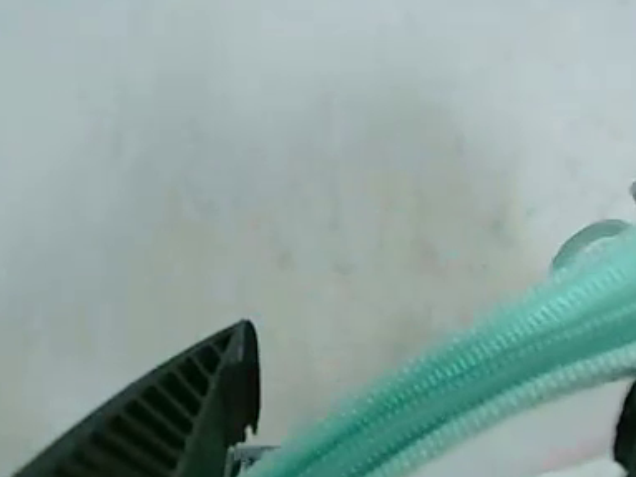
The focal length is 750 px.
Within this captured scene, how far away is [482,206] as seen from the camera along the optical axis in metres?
0.339

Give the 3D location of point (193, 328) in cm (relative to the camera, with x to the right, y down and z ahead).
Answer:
(-6.0, 4.3, 35.9)

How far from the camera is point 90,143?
0.400m

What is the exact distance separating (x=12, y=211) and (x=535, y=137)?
0.892ft

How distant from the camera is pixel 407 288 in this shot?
1.107 feet

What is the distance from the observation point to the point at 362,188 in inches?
13.98

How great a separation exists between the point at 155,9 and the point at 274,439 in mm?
240

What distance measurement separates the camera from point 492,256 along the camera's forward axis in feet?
1.089

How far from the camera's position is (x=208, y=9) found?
1.321 ft

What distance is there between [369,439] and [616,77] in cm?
26.8

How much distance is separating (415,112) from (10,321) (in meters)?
0.231

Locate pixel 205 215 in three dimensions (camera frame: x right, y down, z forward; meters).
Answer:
(-0.056, -0.012, 0.372)

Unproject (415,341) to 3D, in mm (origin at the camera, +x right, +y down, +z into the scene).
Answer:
(43, 45, 331)

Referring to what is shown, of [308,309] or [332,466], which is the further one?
[308,309]

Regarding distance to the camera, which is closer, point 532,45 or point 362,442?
point 362,442

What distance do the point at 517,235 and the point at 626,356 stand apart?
0.705 feet

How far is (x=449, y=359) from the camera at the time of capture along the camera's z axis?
0.125m

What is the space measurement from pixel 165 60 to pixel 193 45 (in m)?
0.017

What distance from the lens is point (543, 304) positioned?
0.124 m

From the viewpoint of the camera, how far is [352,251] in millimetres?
348

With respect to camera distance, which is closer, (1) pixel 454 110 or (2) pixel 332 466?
(2) pixel 332 466
